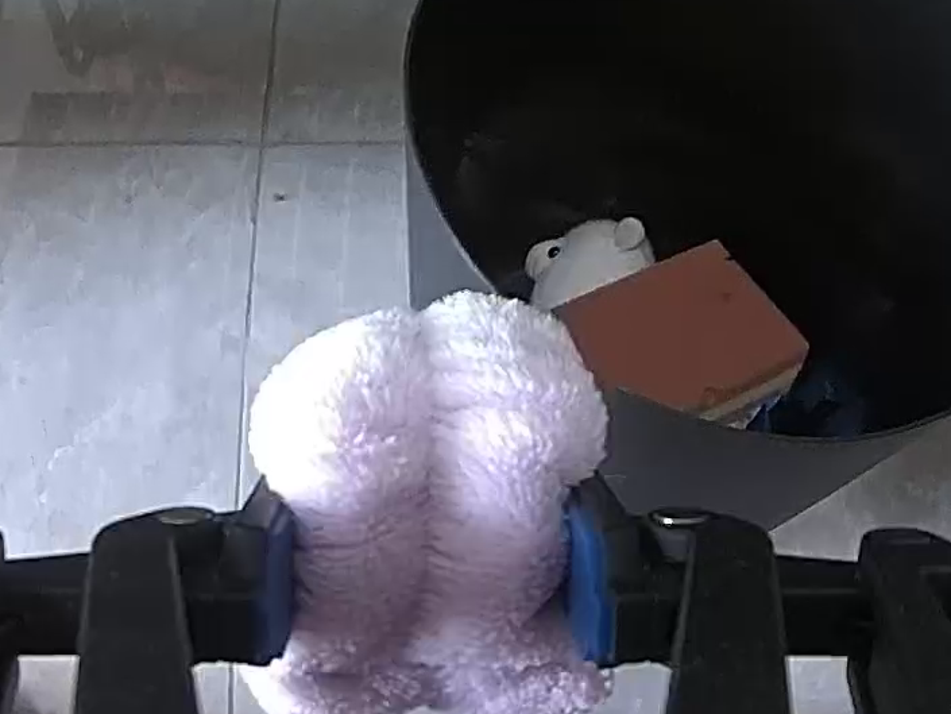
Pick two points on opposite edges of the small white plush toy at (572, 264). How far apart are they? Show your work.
Real size: about 5.8 cm
Endpoints: (532, 282), (643, 233)
Size in the image = sqrt((643 - 532)^2 + (282 - 233)^2) = 121 px
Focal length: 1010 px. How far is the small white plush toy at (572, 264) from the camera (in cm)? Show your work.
Depth = focal length * real size / size in the image = 1010 * 5.8 / 121 = 48.4 cm
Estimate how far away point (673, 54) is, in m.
0.42
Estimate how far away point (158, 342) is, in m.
0.54
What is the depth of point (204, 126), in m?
0.61
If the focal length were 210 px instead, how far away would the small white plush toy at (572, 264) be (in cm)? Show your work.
Depth = focal length * real size / size in the image = 210 * 5.8 / 121 = 10.1 cm
